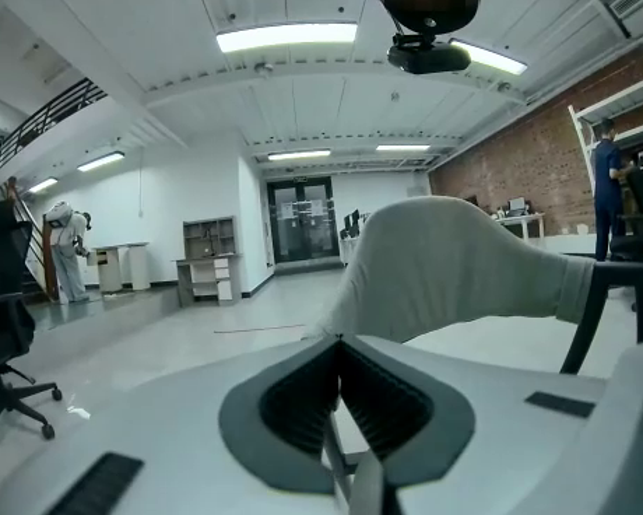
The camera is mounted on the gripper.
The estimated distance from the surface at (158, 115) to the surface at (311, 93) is 2.2 m.
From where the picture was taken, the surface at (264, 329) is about 2.0 m away.
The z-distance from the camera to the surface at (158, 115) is 2.2 m.
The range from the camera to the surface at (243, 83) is 1.9 m.
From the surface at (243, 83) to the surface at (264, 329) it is 2.7 m.
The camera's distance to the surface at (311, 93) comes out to 2.5 m.
